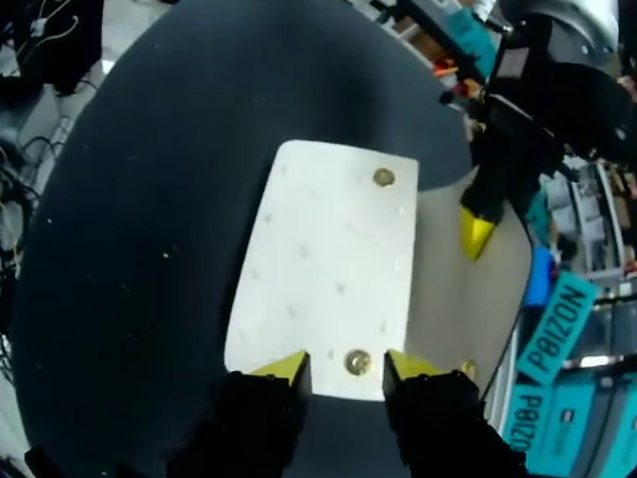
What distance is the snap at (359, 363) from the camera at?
16.5 cm
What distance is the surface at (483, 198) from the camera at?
15.1 cm
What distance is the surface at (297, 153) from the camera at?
22.8 cm
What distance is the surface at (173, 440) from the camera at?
15.7 cm
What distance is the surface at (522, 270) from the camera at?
12.4 cm
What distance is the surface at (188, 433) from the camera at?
16.6 cm
